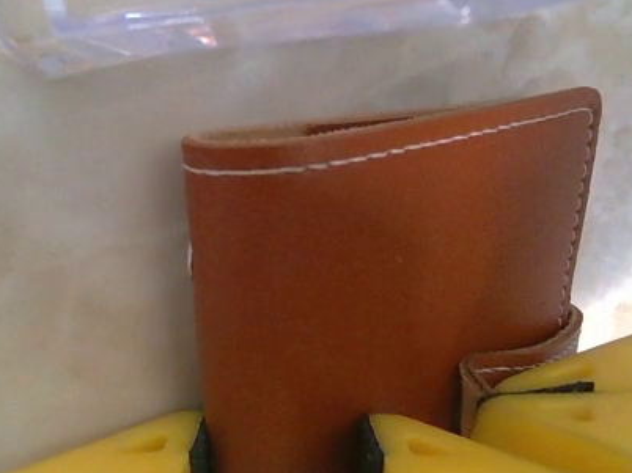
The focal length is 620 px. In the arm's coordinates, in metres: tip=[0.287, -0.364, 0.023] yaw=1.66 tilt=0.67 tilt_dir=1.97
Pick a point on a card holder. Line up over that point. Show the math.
Card holder: at (389, 291)
Spot straight below the gripper: (289, 443)
Gap right in the image ≈ 0.009 m
Gap up in the image ≈ 0.026 m
Image right, in the arm's axes = (cos(yaw), sin(yaw)) = (cos(1.66), sin(1.66)) = (-0.089, 0.996)
Image up, in the arm's axes = (-sin(yaw), cos(yaw)) = (-0.996, -0.089)
Move = gap right * image right + gap up * image up = 0.009 * (-0.089, 0.996) + 0.026 * (-0.996, -0.089) = (-0.027, 0.007) m
Target = tip + move = (0.287, -0.364) + (-0.027, 0.007) = (0.260, -0.357) m
Length of the move = sqrt((-0.027)^2 + 0.007^2) = 0.028 m
Lined up to begin with (within 0.02 m)? 0.028 >= 0.02, so no
